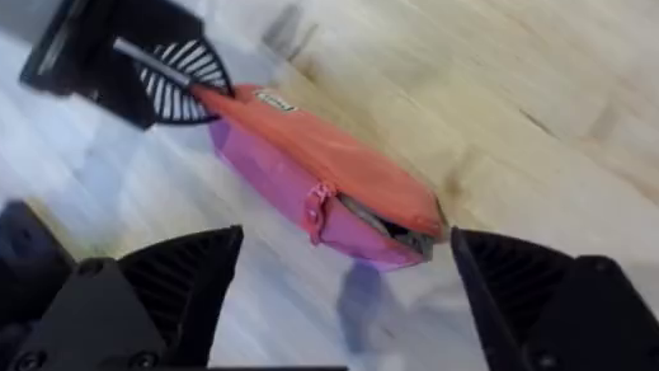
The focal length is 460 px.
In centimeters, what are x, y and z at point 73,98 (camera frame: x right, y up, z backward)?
(-27.6, 9.4, -51.0)

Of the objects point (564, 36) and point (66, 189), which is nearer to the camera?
point (564, 36)

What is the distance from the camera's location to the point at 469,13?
40.8 cm

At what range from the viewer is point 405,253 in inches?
13.09

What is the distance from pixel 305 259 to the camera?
0.412m

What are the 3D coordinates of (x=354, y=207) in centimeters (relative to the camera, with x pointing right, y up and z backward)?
(1.8, -1.5, -31.7)

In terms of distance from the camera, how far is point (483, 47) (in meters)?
0.399

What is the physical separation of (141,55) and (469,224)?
0.278 m

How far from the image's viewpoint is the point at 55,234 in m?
0.492

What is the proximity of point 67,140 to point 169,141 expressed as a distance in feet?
0.408

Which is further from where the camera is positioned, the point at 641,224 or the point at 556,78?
the point at 556,78

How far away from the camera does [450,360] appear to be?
367mm

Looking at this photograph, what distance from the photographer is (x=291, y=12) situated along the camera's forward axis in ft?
1.494

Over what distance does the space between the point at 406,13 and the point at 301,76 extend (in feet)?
0.367

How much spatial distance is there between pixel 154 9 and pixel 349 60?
6.91 inches

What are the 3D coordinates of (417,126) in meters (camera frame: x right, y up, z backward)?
(0.076, 0.051, -0.403)

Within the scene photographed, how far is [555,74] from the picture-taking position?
0.379m

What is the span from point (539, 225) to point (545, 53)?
14.3 centimetres

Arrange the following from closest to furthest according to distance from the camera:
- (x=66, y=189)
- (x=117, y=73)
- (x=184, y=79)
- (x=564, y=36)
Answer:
(x=117, y=73) → (x=184, y=79) → (x=564, y=36) → (x=66, y=189)

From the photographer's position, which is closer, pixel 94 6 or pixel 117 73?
pixel 94 6

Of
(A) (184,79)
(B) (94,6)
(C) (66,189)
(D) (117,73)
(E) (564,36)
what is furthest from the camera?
(C) (66,189)

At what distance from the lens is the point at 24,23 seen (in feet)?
0.942
